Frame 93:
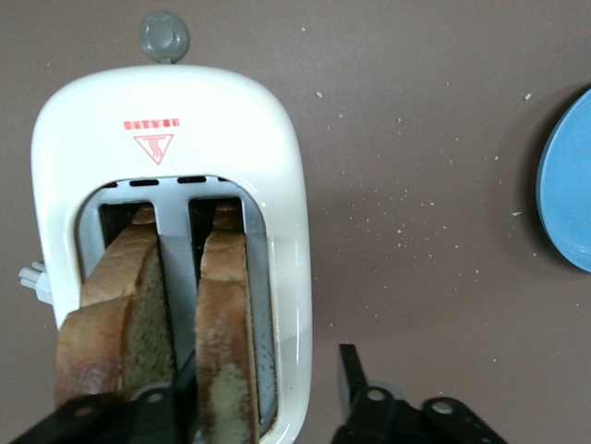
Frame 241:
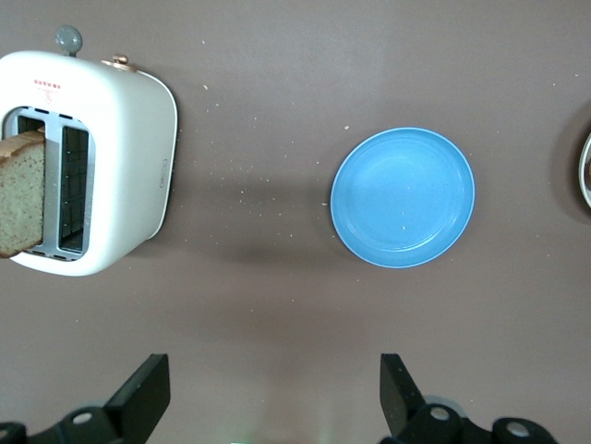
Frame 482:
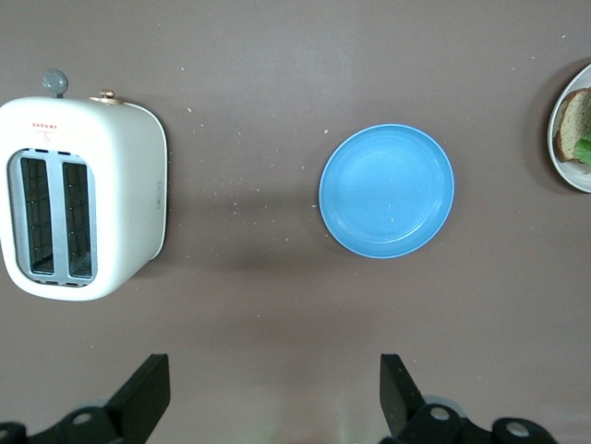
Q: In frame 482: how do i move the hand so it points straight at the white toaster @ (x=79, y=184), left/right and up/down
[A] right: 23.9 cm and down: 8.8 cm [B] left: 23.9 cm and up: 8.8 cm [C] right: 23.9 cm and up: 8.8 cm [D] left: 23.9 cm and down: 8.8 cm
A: [B]
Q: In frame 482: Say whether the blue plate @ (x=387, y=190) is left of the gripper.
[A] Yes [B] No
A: [B]
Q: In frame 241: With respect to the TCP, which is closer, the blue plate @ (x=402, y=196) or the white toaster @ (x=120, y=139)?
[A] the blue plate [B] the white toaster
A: [B]
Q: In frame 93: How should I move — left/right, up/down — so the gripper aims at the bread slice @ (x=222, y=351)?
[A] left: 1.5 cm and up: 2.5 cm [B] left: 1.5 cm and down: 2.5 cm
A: [A]
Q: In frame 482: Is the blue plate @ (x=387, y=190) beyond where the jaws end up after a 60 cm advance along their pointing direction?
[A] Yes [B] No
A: [B]
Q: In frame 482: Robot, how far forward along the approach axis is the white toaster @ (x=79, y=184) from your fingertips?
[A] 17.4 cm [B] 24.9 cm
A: [B]
